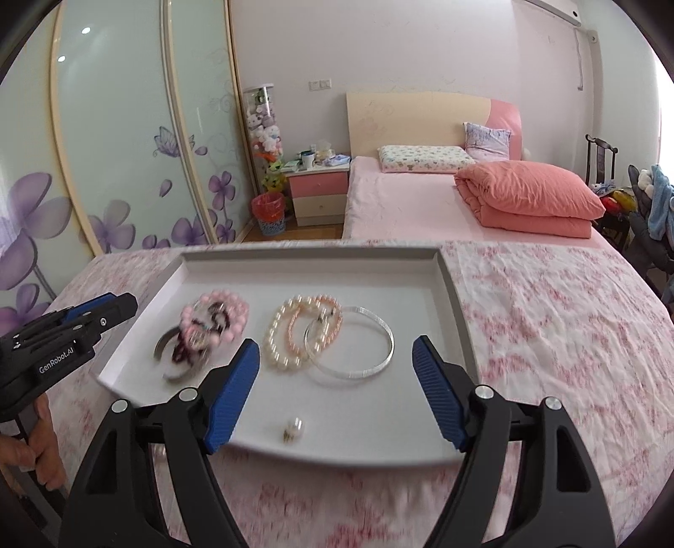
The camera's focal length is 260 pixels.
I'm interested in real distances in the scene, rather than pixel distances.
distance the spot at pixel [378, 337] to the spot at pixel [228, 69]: 2.3m
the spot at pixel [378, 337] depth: 0.2m
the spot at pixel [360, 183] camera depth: 1.5m
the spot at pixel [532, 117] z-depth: 1.5m
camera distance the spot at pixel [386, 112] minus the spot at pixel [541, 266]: 1.4m
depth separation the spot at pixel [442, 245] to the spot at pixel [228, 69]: 1.2m
